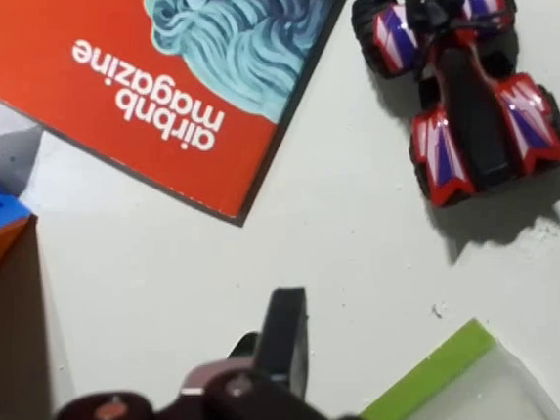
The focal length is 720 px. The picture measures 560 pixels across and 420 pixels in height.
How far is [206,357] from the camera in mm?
322

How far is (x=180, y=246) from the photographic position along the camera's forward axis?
0.31 metres

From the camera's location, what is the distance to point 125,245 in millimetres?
321

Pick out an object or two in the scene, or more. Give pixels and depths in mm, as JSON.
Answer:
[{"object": "toy car", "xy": [465, 81], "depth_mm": 193}]

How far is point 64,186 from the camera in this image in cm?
32.2

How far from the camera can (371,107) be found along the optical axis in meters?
0.28

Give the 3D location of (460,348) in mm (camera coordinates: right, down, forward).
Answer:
(74, 56, 285)

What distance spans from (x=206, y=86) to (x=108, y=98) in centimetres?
4.2

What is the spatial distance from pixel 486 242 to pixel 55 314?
0.640 feet

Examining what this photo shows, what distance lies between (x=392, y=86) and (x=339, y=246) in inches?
2.69

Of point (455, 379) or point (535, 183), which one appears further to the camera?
point (455, 379)

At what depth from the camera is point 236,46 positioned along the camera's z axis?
0.916ft

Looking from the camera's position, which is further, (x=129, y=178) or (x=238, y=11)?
(x=129, y=178)

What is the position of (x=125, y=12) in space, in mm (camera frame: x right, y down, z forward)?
(-59, -77, 289)

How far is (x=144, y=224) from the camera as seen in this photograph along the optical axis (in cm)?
31.6

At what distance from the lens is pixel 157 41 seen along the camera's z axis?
0.29 meters

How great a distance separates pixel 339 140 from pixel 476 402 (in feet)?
0.40
